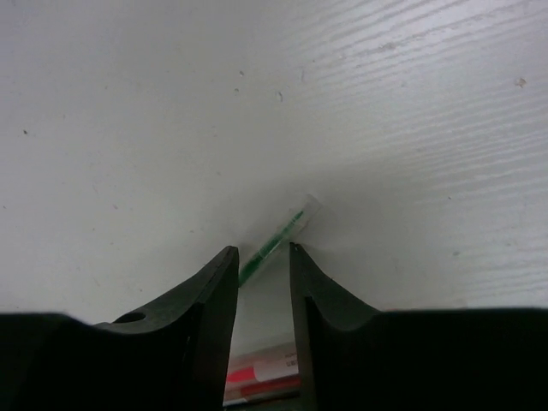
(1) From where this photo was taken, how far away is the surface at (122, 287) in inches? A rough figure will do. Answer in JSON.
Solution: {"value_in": 7}
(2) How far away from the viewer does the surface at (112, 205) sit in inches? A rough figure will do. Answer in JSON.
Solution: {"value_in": 7}
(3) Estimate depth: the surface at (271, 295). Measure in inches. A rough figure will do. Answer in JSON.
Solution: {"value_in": 6}
